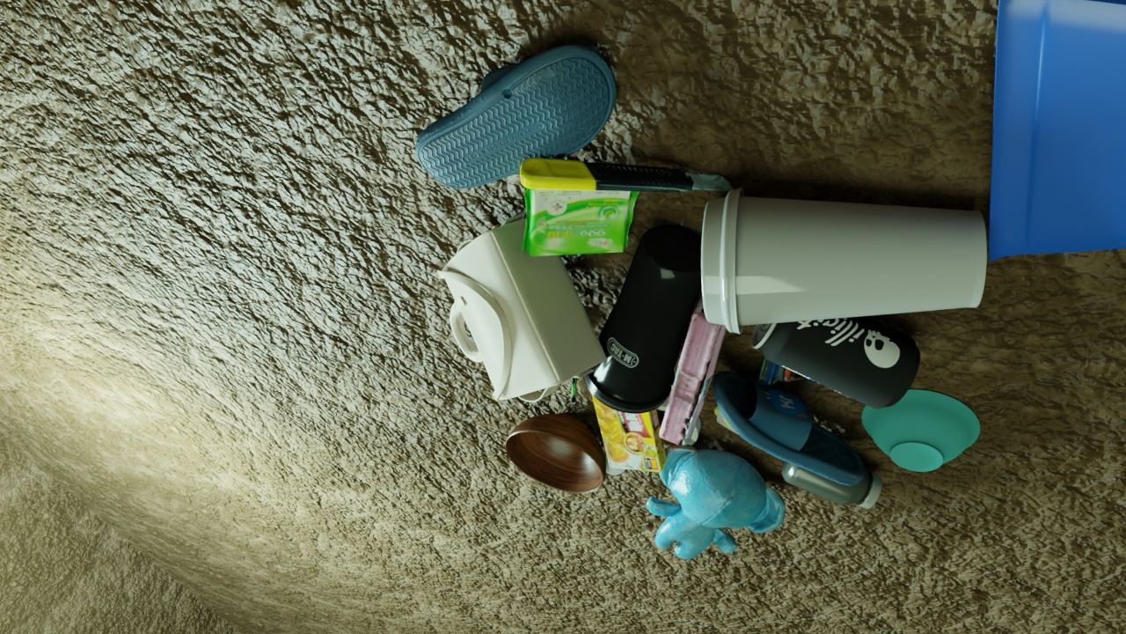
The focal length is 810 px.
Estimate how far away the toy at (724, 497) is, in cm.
108.9
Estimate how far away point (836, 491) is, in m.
0.95
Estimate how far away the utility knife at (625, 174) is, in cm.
74.6
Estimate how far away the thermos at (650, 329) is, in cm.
86.8
